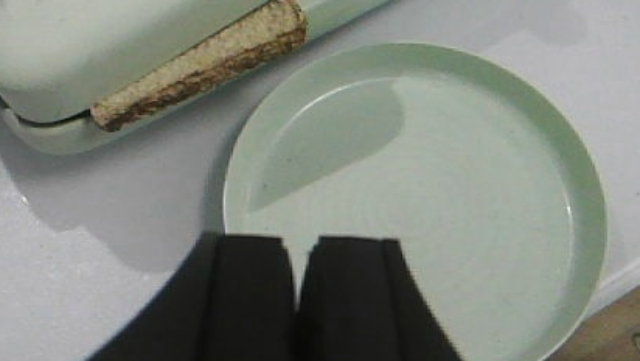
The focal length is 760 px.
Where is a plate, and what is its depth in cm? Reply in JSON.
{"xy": [420, 147], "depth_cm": 40.0}
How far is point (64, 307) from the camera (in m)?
0.367
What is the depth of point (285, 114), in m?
0.403
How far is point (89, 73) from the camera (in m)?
0.324
